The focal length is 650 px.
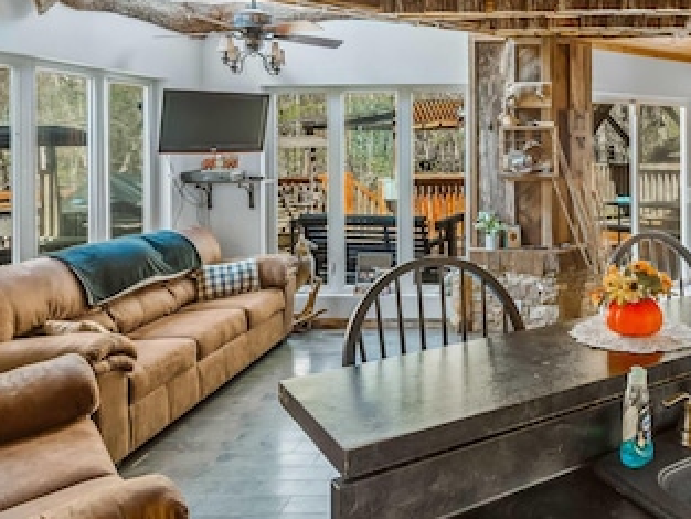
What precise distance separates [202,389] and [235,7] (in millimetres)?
2968

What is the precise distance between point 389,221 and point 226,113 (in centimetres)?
176

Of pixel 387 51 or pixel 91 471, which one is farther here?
pixel 387 51

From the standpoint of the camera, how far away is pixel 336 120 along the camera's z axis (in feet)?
20.9

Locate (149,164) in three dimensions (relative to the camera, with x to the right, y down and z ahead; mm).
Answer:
(-1695, -876, 6324)

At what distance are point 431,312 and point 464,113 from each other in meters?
1.90

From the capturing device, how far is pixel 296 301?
21.5 ft

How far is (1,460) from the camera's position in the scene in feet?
9.06

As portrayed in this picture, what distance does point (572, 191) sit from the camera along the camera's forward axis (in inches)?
201

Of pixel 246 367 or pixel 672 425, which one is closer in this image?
pixel 672 425

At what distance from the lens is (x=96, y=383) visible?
3.31 metres

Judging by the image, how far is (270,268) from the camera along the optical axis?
5770 millimetres

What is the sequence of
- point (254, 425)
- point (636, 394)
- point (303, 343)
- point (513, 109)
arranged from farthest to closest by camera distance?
point (303, 343) → point (513, 109) → point (254, 425) → point (636, 394)

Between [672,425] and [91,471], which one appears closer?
[672,425]

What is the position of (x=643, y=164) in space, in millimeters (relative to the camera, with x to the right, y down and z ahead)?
(3237, -1030, 6551)

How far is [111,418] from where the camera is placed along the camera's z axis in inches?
141

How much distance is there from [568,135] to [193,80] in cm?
354

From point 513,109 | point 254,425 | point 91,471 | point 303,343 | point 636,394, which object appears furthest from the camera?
point 303,343

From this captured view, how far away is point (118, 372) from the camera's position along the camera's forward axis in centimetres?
361

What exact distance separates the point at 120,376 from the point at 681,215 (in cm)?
574

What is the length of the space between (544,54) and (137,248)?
3446mm

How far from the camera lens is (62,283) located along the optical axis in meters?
4.39

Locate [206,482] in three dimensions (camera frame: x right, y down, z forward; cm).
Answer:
(-64, 109, 350)
